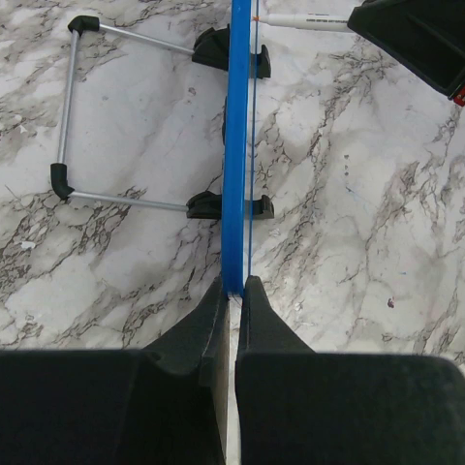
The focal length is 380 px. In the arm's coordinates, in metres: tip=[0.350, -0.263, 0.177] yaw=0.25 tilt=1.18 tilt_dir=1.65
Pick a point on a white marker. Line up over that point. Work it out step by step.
White marker: at (312, 21)
Where the gripper would land: (168, 312)
Offset right in the picture ≈ 0.068 m
Offset up in the picture ≈ 0.193 m
Picture right, in the arm's axes = (cos(yaw), sin(yaw)) = (cos(0.25), sin(0.25)) = (0.969, 0.247)
Picture up, in the arm's axes = (-sin(yaw), cos(yaw)) = (-0.247, 0.969)
Move = offset right · picture right + offset up · picture up = 0.068 · (0.969, 0.247) + 0.193 · (-0.247, 0.969) = (0.018, 0.204) m
New position = tip + move = (0.350, -0.263) + (0.018, 0.204) = (0.368, -0.059) m
Distance to move = √(0.018² + 0.204²) = 0.205 m
Lined up before moving (within 0.02 m)? 0.205 ≥ 0.02, so no
